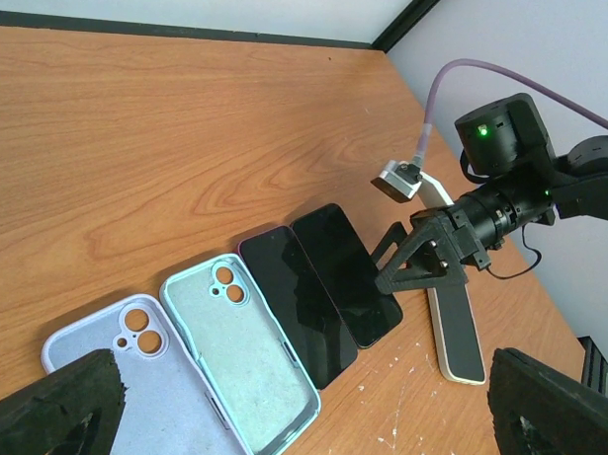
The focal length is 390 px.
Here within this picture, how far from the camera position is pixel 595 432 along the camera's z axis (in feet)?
0.198

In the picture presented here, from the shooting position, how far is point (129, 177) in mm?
311

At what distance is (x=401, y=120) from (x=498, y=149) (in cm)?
35.0

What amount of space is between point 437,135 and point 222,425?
2.214 feet

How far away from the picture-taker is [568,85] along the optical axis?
2.182 ft

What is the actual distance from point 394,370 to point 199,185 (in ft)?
0.886

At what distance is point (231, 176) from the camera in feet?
1.251

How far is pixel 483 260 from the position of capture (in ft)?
1.138

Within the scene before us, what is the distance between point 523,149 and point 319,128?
0.248 meters

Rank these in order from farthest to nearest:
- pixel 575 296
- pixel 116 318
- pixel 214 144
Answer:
pixel 575 296, pixel 214 144, pixel 116 318

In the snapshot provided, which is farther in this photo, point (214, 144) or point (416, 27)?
point (416, 27)

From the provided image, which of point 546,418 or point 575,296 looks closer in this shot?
point 546,418

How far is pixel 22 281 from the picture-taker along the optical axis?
234mm

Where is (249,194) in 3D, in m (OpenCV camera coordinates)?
(-0.054, -0.032, 0.384)

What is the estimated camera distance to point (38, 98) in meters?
0.294

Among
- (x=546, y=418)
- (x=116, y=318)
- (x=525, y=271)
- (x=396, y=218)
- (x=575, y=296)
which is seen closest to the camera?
(x=546, y=418)

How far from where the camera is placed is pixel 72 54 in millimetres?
330

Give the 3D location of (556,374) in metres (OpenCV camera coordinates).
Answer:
(0.050, 0.029, 0.076)

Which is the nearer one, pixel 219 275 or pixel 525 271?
pixel 219 275

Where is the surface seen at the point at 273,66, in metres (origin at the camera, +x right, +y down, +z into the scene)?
(-0.041, -0.215, 0.516)

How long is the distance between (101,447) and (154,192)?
0.856 ft

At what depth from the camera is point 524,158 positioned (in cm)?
35.8

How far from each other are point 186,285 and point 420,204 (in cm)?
40.5
